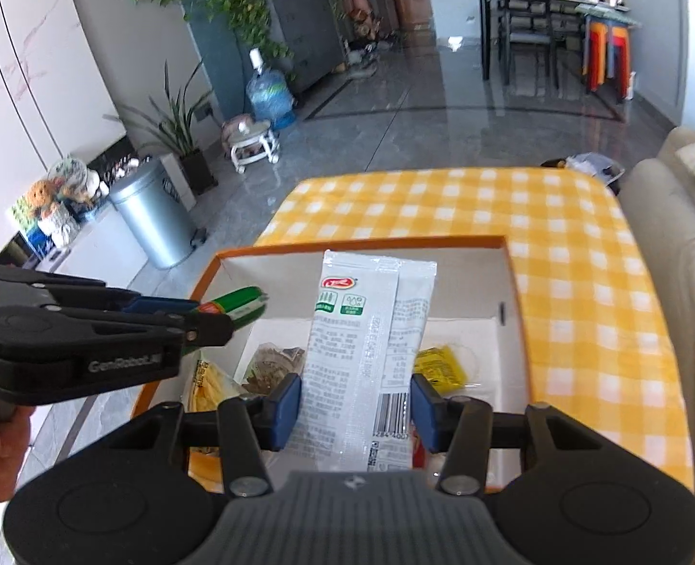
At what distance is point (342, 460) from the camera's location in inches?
4.90

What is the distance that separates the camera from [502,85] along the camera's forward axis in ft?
7.11

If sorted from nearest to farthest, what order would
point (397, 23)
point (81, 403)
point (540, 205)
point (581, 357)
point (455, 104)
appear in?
point (581, 357), point (540, 205), point (81, 403), point (455, 104), point (397, 23)

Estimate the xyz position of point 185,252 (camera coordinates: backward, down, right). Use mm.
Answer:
(-1348, -126, -650)

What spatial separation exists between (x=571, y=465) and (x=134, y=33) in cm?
222.6

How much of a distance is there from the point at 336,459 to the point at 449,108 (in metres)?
2.23

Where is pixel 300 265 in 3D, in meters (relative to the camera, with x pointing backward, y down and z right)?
(-0.360, -0.017, -0.047)

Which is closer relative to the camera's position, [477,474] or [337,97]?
[477,474]

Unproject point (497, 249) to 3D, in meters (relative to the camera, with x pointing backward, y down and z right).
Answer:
(-0.296, -0.030, 0.131)

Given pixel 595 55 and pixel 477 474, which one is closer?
pixel 477 474

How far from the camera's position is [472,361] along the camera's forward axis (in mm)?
337

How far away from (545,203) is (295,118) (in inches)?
85.28

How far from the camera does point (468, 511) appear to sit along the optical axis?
0.05 meters

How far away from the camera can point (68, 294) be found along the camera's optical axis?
0.14 metres

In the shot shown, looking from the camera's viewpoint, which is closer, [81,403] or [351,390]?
[351,390]

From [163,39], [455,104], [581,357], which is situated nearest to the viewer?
[581,357]

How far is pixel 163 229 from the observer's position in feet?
4.11

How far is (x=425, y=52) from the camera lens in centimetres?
334.8

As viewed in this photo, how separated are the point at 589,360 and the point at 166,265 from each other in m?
1.44

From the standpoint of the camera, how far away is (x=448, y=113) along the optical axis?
1884 millimetres

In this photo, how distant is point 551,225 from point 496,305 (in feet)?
0.69

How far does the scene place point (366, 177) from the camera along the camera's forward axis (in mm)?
637

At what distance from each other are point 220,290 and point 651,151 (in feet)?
6.78
